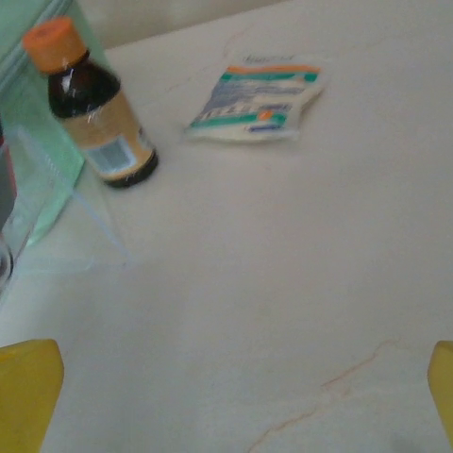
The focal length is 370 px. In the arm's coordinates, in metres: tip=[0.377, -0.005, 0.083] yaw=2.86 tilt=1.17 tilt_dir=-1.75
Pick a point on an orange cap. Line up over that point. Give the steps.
Orange cap: pixel (54, 44)
Where the gripper would land: (282, 420)
Gap right in the image ≈ -0.094 m
Gap up in the image ≈ 0.156 m
Image right, in the arm's axes = (cos(yaw), sin(yaw)) = (cos(2.86), sin(2.86)) = (-0.961, 0.278)
Image up, in the arm's axes = (-sin(yaw), cos(yaw)) = (-0.278, -0.961)
Move = gap right × image right + gap up × image up = -0.094 × (-0.961, 0.278) + 0.156 × (-0.278, -0.961) = (0.047, -0.176) m
Goal = tip + move = (0.377, -0.005) + (0.047, -0.176) = (0.424, -0.181) m
Length of the move = √(0.047² + (-0.176)²) = 0.182 m
Lined up to begin with (within 0.02 m)? 0.182 ≥ 0.02, so no
